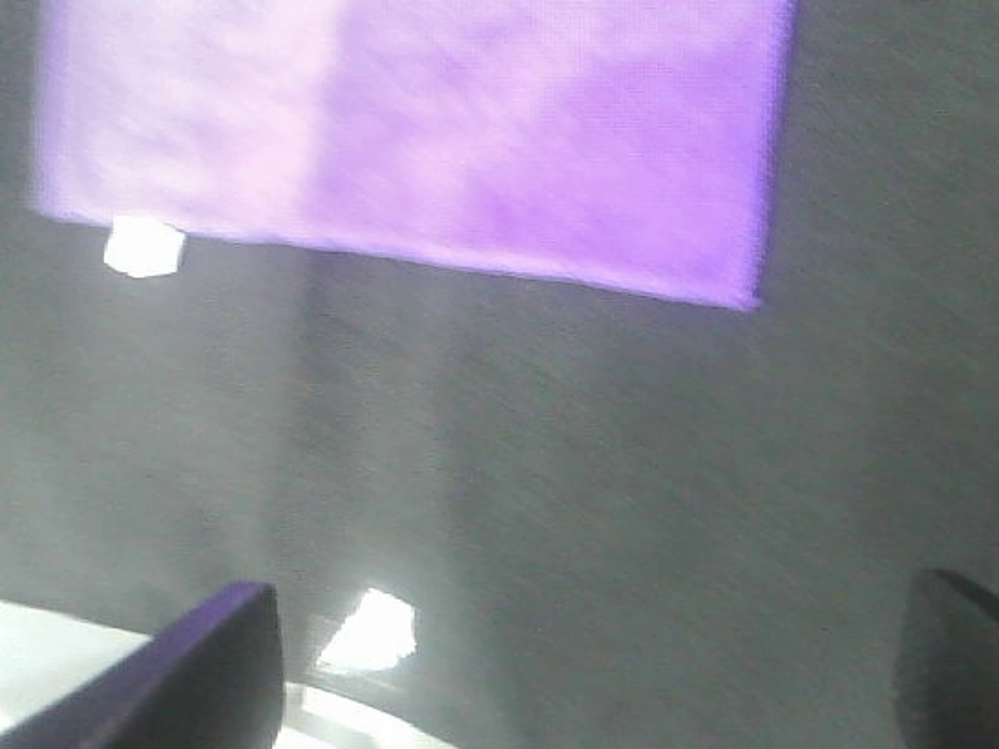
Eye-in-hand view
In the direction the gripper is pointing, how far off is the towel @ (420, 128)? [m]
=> 0.262 m.
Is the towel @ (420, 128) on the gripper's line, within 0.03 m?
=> No.
